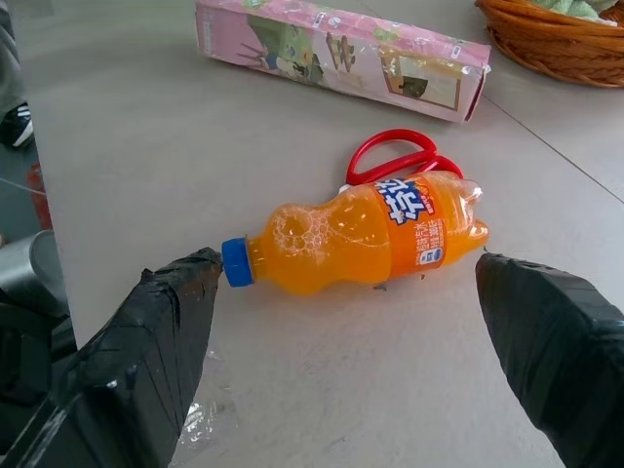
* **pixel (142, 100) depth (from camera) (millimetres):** 360
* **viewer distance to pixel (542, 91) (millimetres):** 369
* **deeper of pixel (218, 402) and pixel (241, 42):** pixel (241, 42)
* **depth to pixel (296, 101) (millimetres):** 359
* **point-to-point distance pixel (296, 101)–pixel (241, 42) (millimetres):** 77
